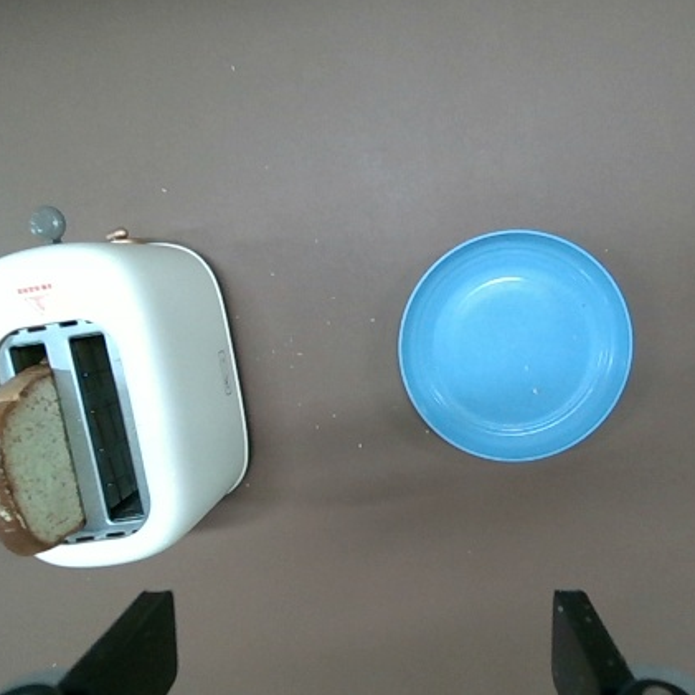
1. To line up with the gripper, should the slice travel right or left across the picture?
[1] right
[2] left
1
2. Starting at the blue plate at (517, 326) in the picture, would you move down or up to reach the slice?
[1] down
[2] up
1
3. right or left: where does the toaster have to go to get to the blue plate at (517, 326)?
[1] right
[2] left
1
